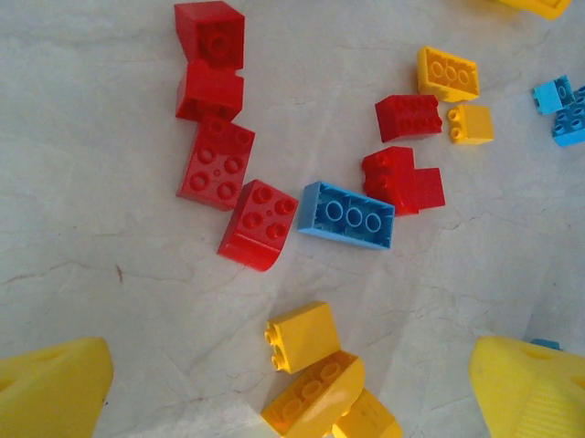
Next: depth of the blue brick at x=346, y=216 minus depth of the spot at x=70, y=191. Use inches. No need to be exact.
The gap is 2 in.
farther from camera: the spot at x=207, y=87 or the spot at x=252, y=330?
The spot at x=252, y=330 lies farther out.
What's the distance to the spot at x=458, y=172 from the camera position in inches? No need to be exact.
The depth is 13 in.
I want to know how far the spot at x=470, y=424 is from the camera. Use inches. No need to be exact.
12 in, roughly.
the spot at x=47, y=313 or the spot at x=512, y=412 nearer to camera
Should be the spot at x=512, y=412.
